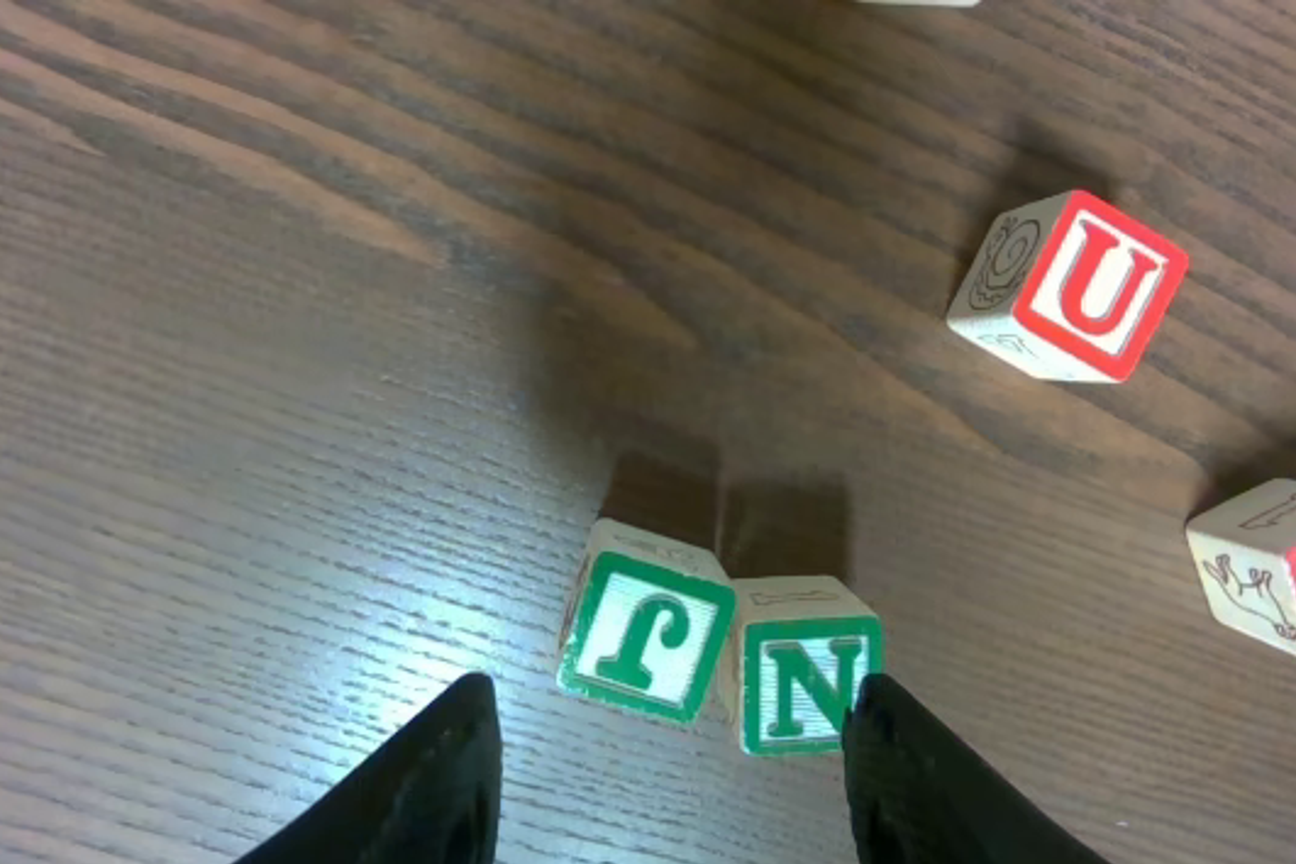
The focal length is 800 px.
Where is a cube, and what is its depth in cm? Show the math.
Position in the image: (648, 618)
Edge pixels: (621, 705), (672, 540)
Span in the image = √((672 - 621)² + (705 - 540)²) = 173 px
True span ≈ 3.5 cm
Distance = focal length × true span / span in the image = 800 × 3.5 / 173 = 16.2 cm
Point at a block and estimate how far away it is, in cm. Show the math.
Position in the image: (1070, 284)
Edge pixels: (984, 246), (1154, 331)
Span in the image = √((1154 - 984)² + (331 - 246)²) = 190 px
True span ≈ 3.9 cm
Distance = focal length × true span / span in the image = 800 × 3.9 / 190 = 16.4 cm
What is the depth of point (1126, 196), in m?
0.19
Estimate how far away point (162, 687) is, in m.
0.18
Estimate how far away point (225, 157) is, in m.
0.17
